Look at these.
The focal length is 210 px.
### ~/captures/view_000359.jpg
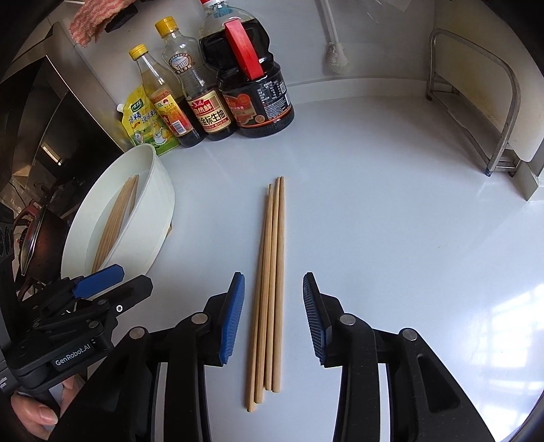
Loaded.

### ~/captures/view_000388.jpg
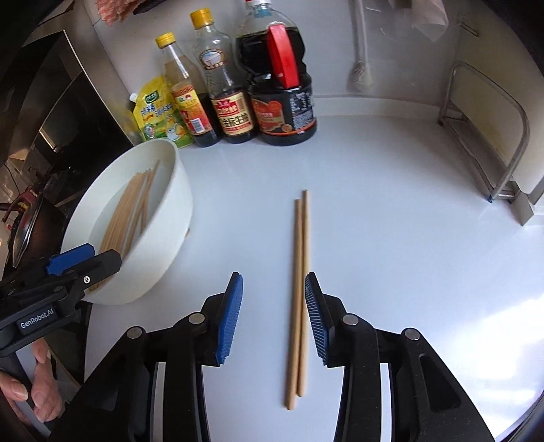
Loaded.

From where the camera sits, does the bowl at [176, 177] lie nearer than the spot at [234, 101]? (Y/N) Y
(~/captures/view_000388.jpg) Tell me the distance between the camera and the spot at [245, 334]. approximately 7.6 inches
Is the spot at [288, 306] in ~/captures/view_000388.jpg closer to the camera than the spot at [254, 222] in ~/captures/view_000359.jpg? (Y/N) Y
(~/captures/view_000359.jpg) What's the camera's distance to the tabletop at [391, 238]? approximately 7.3 inches
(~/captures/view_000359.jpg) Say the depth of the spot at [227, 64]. approximately 8.6 inches
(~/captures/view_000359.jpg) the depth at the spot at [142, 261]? approximately 8.9 inches
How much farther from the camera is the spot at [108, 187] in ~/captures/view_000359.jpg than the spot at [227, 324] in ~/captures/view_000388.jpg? 10.7 inches
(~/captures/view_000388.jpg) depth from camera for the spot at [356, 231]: approximately 8.9 inches
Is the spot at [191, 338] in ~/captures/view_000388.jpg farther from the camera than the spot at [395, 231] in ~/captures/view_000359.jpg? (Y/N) N
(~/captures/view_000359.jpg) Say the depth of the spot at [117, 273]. approximately 6.4 inches
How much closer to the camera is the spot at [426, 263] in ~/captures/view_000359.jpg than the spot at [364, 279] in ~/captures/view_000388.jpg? 1.4 inches
